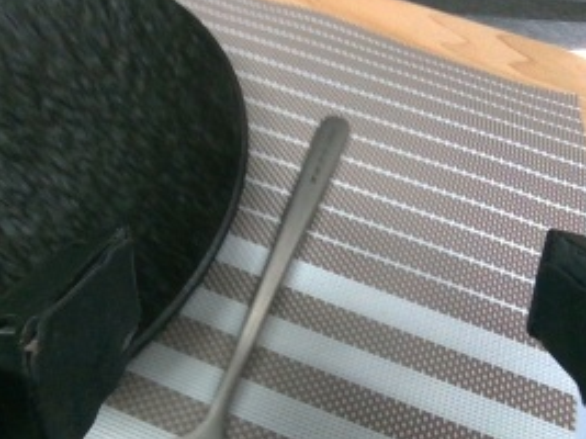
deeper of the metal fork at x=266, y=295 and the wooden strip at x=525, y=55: the wooden strip
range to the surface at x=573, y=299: 8.3 cm
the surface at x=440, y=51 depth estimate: 26.1 cm
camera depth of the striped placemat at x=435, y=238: 18.1 cm
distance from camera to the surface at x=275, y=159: 19.2 cm
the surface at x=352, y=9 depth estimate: 27.2 cm
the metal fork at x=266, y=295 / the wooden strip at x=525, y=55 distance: 21.1 cm
